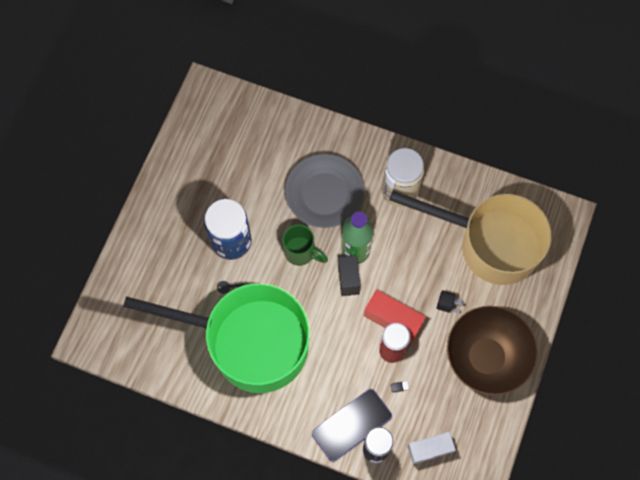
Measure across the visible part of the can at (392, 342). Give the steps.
Actual span ≈ 5.1 cm
Opposite edges: (381, 338), (406, 347)
Span in the image = √((406 - 381)² + (347 - 338)²) = 27 px
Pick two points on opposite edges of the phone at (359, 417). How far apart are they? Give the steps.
Actual span ≈ 15.1 cm
Opposite edges: (321, 447), (382, 401)
Span in the image = √((382 - 321)² + (447 - 401)²) = 76 px
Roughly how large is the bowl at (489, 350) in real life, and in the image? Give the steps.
Actual span ≈ 17.8 cm
Opposite edges: (447, 350), (537, 350)
Span in the image = 537 - 447 = 90 px
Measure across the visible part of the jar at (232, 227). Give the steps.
Actual span ≈ 8.4 cm
Opposite edges: (208, 236), (248, 222)
Span in the image = √((248 - 208)² + (236 - 222)²) = 42 px
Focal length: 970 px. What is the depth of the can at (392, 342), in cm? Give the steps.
Distance = focal length · actual span / span in the image = 970 · 5.1 / 27 = 183.2 cm
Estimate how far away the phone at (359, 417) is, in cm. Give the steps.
Distance = focal length · actual span / span in the image = 970 · 15.1 / 76 = 192.7 cm
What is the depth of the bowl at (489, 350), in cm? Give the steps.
Distance = focal length · actual span / span in the image = 970 · 17.8 / 90 = 191.8 cm
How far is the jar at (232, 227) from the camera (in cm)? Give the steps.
Distance = focal length · actual span / span in the image = 970 · 8.4 / 42 = 194.0 cm
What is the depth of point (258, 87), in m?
2.181
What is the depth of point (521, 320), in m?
1.944
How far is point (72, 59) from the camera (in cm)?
307.3
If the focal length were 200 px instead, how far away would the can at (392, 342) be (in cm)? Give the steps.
Distance = focal length · actual span / span in the image = 200 · 5.1 / 27 = 37.8 cm
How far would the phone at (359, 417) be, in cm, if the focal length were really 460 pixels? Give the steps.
Distance = focal length · actual span / span in the image = 460 · 15.1 / 76 = 91.4 cm
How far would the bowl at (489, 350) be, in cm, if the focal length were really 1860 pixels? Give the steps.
Distance = focal length · actual span / span in the image = 1860 · 17.8 / 90 = 367.9 cm
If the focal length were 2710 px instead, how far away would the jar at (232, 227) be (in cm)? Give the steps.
Distance = focal length · actual span / span in the image = 2710 · 8.4 / 42 = 542.0 cm
